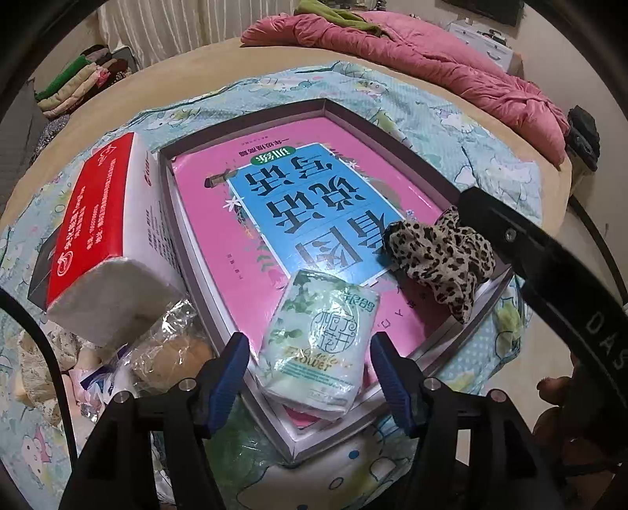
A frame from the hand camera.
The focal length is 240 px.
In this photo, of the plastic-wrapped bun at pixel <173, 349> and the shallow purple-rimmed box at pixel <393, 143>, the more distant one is the shallow purple-rimmed box.
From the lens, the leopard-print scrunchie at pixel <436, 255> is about 0.14 m away.
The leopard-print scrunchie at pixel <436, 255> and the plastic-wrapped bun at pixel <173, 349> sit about 0.17 m from each other.
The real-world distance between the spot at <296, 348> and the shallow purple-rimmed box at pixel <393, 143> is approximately 0.22 m.
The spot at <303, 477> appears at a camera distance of 0.11 m.
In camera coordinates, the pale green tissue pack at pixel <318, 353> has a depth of 0.12 m.
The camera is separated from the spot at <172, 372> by 0.11 m.
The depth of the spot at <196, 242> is 0.18 m.
